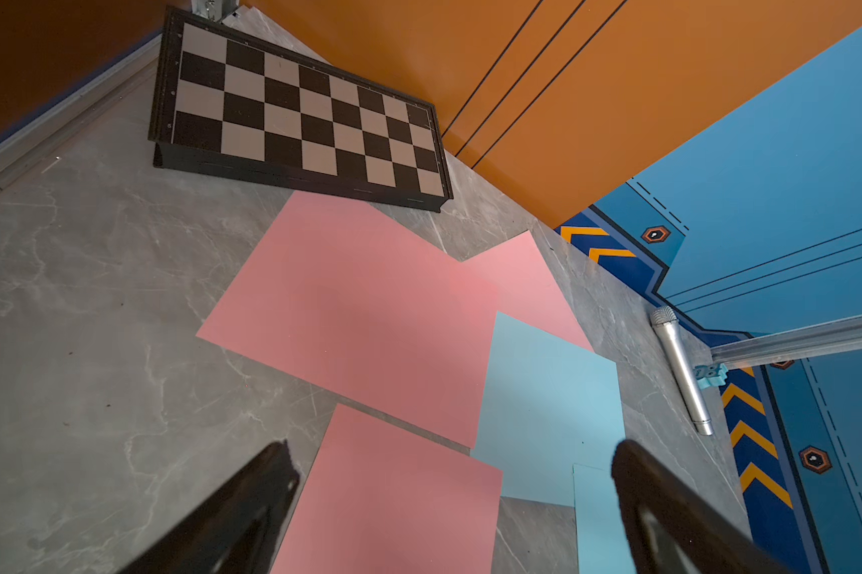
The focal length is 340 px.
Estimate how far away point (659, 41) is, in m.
0.40
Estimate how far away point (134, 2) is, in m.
0.33
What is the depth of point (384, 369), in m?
0.36
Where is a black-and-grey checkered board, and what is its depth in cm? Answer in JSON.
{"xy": [260, 107], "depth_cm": 35.0}
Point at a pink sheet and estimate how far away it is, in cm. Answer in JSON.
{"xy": [396, 508], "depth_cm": 31.8}
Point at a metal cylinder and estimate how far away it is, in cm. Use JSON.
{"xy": [664, 320], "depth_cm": 68.1}
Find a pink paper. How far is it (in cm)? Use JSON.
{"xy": [346, 304], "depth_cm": 36.4}
